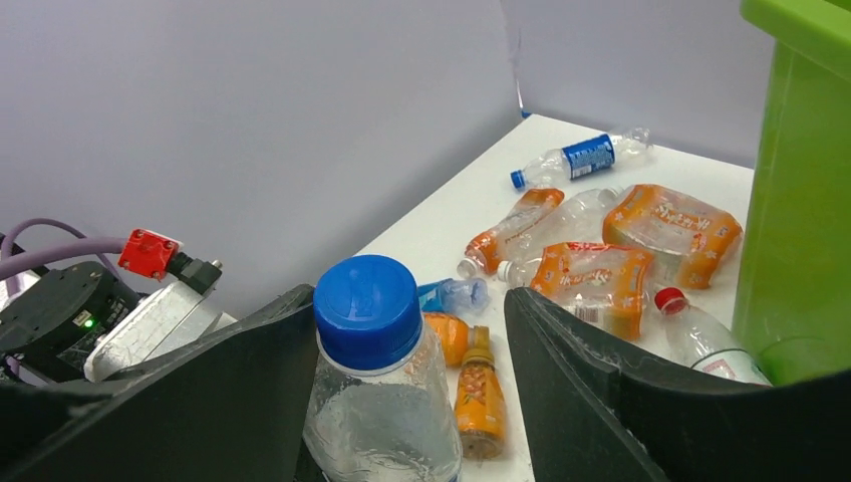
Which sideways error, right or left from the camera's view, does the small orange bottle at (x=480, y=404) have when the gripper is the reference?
Right.
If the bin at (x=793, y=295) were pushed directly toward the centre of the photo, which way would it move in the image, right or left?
Left.
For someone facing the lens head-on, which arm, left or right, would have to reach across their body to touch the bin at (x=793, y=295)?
Right.
